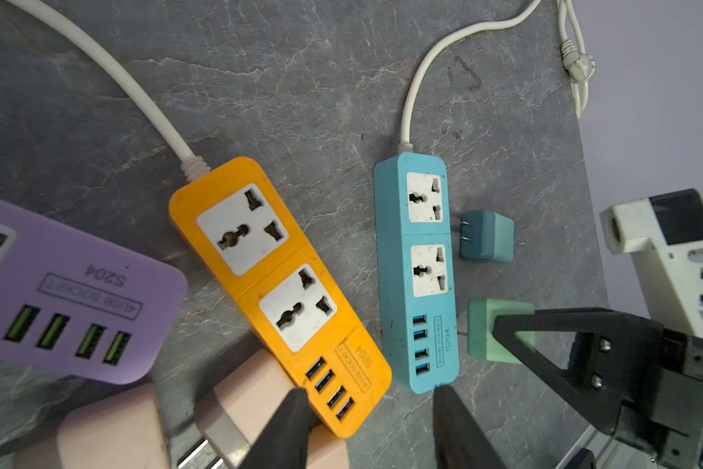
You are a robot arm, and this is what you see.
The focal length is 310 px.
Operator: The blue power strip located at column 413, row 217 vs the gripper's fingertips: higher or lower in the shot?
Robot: Higher.
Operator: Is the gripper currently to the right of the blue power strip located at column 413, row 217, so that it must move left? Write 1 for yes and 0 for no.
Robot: 0
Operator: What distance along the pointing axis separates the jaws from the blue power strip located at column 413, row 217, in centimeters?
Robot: 13.8 cm.
